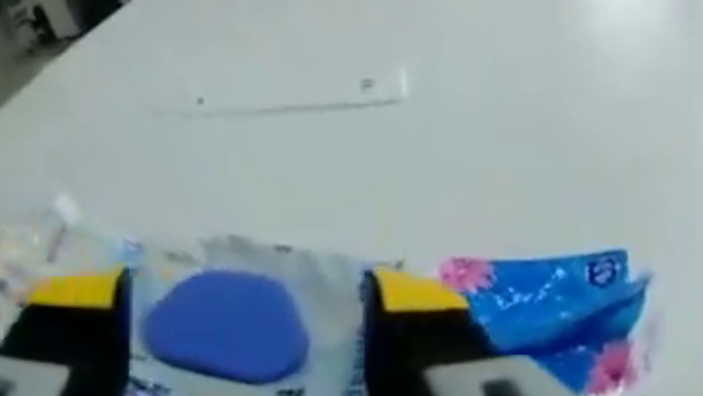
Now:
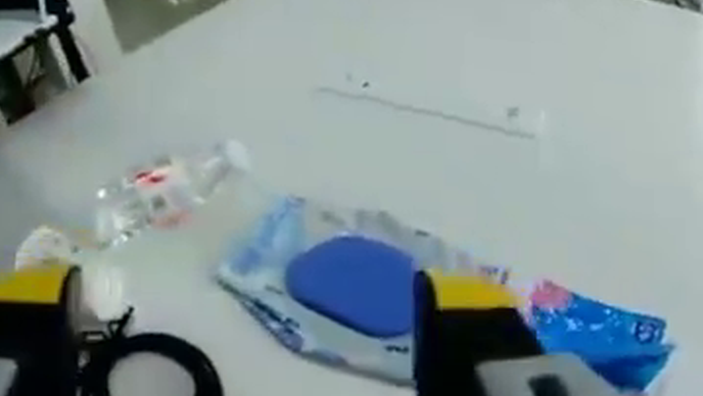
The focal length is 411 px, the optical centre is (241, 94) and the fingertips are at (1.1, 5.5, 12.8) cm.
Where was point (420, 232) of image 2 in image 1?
[280, 248]
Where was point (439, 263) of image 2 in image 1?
[315, 277]
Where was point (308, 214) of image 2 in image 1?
[152, 259]
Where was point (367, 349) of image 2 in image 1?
out of view
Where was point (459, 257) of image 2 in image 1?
[337, 264]
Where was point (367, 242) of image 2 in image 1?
[225, 275]
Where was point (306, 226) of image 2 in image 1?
[153, 273]
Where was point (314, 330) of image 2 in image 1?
[188, 392]
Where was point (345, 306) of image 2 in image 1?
[219, 356]
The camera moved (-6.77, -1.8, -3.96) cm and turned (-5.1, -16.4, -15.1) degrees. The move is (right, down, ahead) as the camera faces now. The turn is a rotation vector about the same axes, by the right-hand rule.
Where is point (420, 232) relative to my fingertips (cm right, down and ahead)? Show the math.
In image 1: (280, 248)
Lens distortion: too large to triangulate
Depth by eye ≈ 29.5 cm
Right of the camera ≈ 14.4 cm
Down from the camera ≈ 11.1 cm
Offset = (right, down, depth) − fingertips = (14.4, 11.1, 29.5) − (1.1, 5.5, 12.8) = (13.3, 5.6, 16.7) cm
Would the fingertips close on that exact spot? no
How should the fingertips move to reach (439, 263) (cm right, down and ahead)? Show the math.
In image 1: (315, 277)
Lens distortion: too large to triangulate
Depth by eye ≈ 26.4 cm
Right of the camera ≈ 14.9 cm
Down from the camera ≈ 12.8 cm
Offset = (right, down, depth) − fingertips = (14.9, 12.8, 26.4) − (1.1, 5.5, 12.8) = (13.8, 7.3, 13.6) cm
Would the fingertips close on that exact spot? no
